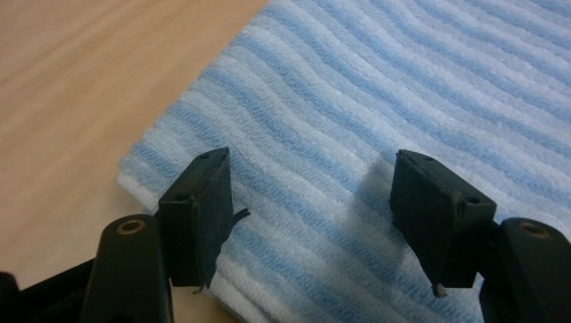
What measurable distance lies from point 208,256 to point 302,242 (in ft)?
0.109

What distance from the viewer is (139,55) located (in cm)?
15.8

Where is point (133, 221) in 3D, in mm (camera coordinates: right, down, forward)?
(-36, 14, 70)

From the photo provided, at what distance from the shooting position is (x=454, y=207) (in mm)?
70

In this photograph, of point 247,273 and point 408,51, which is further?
point 408,51

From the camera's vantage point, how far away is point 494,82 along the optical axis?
147 millimetres

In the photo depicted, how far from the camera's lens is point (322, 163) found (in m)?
0.111

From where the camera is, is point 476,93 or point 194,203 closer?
point 194,203

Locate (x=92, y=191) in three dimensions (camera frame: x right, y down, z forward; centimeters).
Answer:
(-8.8, 1.4, 13.2)

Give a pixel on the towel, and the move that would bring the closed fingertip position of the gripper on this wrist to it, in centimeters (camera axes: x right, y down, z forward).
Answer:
(376, 94), offset (3.2, -3.8, 1.9)

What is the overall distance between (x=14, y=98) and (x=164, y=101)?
0.074 metres

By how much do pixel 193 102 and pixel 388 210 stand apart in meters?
0.088

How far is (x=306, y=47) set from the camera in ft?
0.480

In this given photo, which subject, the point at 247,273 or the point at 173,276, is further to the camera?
the point at 247,273

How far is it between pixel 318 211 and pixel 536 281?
2.32 inches

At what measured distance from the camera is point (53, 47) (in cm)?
15.7

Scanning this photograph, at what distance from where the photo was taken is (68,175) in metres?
0.134

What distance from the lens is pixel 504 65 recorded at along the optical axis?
150 mm
